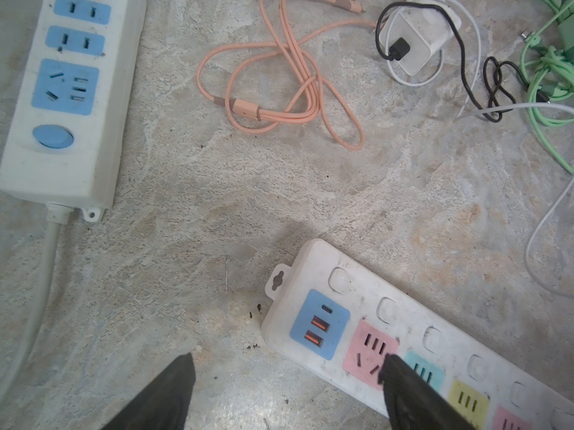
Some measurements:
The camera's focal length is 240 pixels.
Is the black lead at (464, 60) less than 30 in from the gripper's fingertips? Reply YES or NO.
YES

